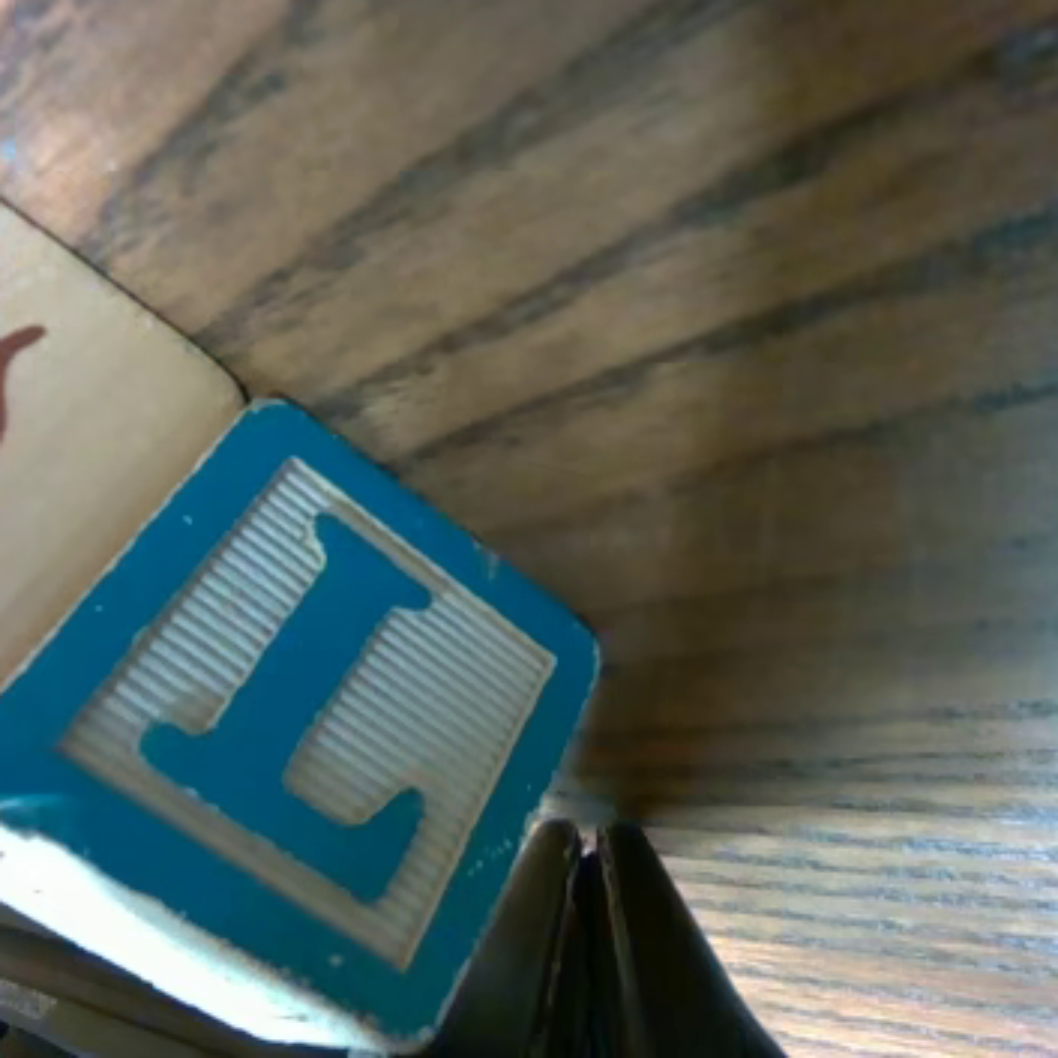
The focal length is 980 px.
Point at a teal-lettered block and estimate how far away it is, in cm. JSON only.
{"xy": [280, 726], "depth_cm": 5.6}
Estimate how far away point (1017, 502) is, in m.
0.05
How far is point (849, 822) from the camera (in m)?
0.08
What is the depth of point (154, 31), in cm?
4.7
